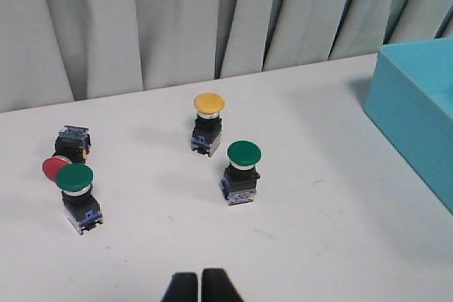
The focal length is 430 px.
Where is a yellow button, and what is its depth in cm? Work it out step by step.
Pixel: (209, 104)
Edges: (194, 103), (224, 103)
Size in the image = 224 - 194 = 30 px
Actual size ≈ 3.7 cm
Distance = focal length × actual size / size in the image = 430 × 3.7 / 30 = 53.0 cm
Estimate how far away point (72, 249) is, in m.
0.471
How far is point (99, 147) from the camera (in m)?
0.578
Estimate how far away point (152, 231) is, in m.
0.492
